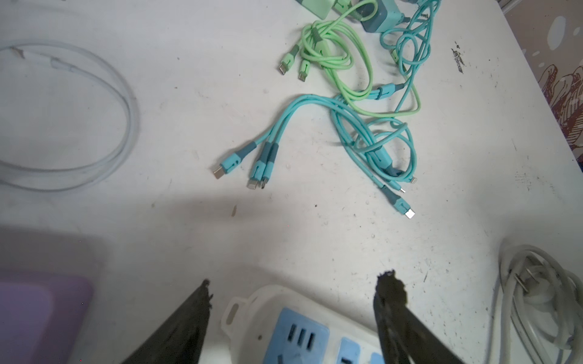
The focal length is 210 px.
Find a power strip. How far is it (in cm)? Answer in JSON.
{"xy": [280, 329], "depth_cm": 11.2}
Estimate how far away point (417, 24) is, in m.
0.33
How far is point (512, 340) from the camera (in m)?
0.21
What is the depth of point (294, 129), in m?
0.19
